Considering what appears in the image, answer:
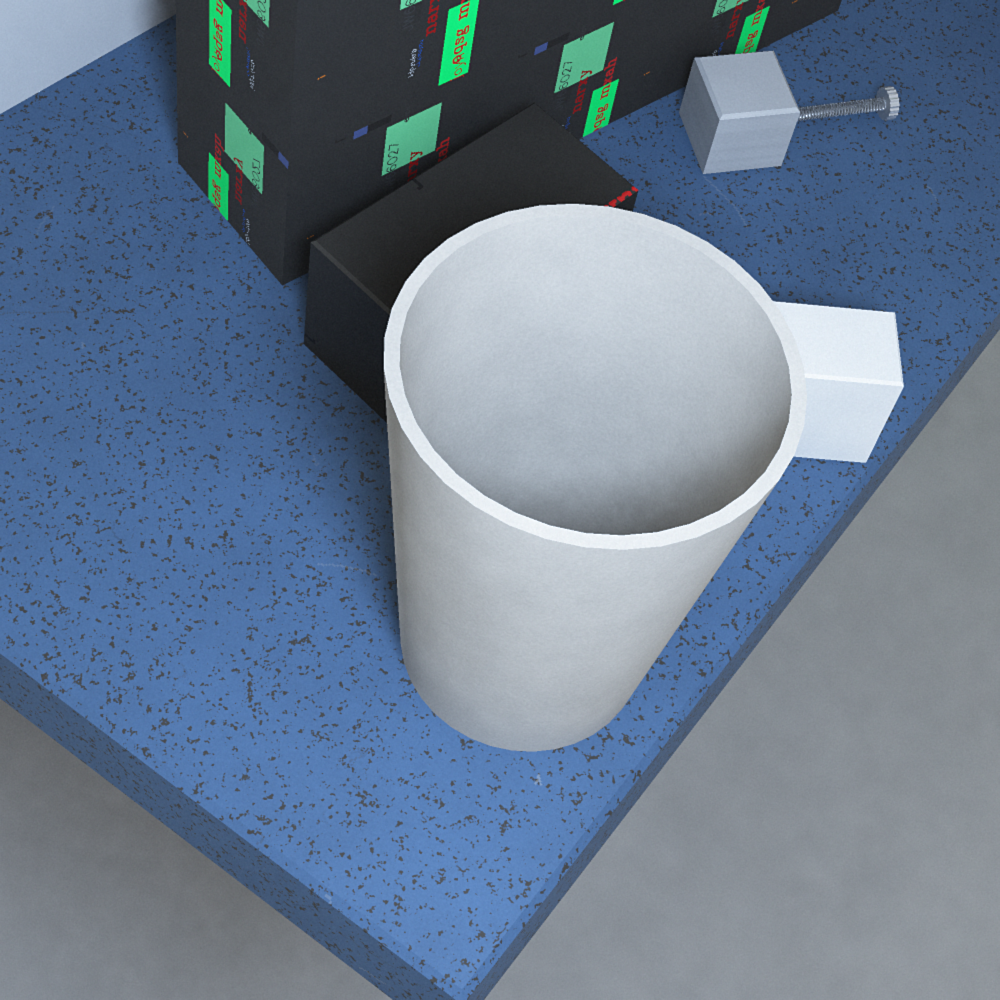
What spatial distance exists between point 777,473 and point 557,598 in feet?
0.16

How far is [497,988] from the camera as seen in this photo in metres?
1.15

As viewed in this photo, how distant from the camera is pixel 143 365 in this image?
1.650ft

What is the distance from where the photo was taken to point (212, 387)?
502 mm

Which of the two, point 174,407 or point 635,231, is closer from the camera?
point 635,231

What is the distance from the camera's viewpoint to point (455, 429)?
1.442 ft

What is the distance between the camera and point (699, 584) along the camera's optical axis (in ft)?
1.30

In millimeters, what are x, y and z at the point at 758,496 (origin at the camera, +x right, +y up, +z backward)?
(48, 1, -371)

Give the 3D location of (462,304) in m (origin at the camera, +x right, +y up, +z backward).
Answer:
(-0.008, 0.040, -0.409)

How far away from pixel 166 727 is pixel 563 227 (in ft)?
0.48

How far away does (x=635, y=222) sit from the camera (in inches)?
15.90

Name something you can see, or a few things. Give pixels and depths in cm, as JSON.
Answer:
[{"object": "cup", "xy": [579, 432], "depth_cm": 45.2}]

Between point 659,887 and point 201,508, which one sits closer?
point 201,508

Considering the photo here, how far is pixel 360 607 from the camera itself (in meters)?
0.47

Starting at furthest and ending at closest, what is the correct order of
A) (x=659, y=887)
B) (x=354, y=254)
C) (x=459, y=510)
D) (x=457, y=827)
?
(x=659, y=887)
(x=354, y=254)
(x=457, y=827)
(x=459, y=510)

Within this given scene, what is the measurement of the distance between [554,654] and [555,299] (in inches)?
2.96

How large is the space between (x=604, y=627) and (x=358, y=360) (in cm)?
12.9

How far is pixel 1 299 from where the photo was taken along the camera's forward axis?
0.51m
